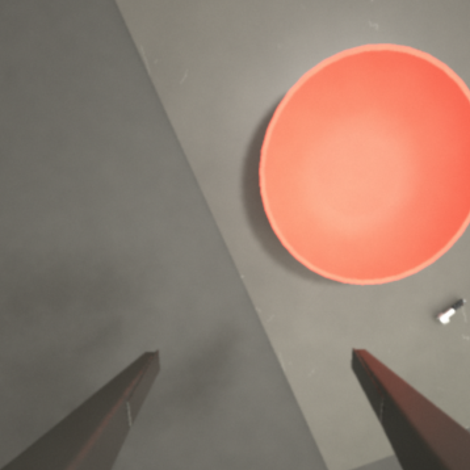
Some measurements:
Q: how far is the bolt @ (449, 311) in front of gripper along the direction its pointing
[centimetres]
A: Approximately 16.5 centimeters
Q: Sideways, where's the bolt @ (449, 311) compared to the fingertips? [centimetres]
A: 16.8 centimeters to the right
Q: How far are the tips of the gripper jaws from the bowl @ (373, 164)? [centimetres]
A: Approximately 21.0 centimeters
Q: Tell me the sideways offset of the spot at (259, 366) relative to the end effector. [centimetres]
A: 0.3 centimeters to the right
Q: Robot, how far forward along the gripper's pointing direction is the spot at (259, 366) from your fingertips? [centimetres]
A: Approximately 17.6 centimeters
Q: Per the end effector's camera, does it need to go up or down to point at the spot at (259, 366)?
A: Down
